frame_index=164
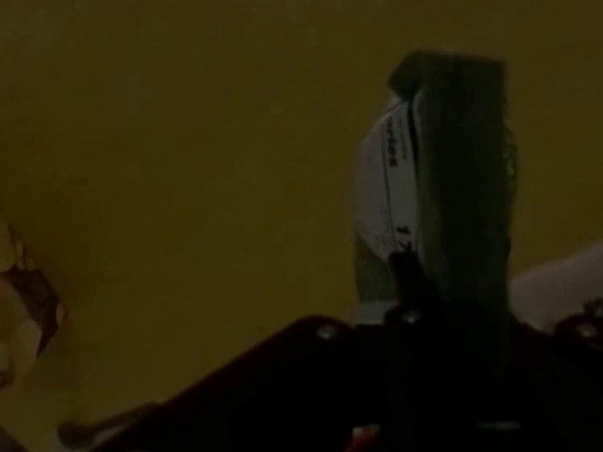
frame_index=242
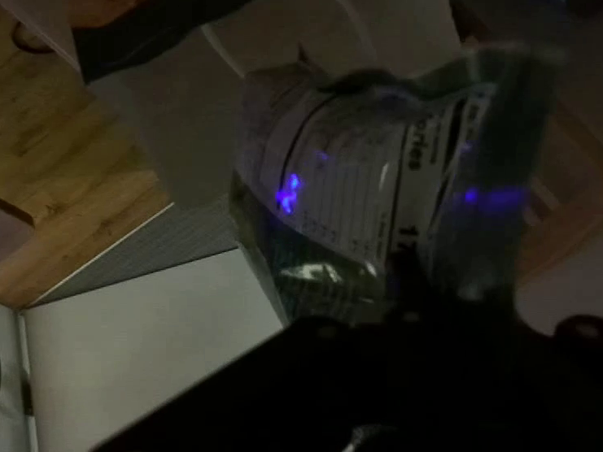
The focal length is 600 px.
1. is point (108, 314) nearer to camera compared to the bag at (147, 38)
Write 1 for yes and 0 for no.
0
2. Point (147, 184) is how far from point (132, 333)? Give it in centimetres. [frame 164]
Approximately 15.5 cm.
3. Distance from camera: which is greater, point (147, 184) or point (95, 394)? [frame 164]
Point (95, 394).
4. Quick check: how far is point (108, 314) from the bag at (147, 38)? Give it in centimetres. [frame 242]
Approximately 182.5 cm.
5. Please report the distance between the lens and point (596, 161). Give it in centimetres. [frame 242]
Approximately 100.4 cm.
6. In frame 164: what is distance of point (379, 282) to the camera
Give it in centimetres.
Approximately 16.2 cm.
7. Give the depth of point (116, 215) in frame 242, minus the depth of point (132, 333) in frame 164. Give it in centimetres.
144.8 cm.
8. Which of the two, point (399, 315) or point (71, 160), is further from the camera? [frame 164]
Point (71, 160).
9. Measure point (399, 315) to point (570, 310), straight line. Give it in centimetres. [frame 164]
Approximately 33.1 cm.
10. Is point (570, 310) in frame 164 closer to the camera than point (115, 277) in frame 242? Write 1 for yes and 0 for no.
1
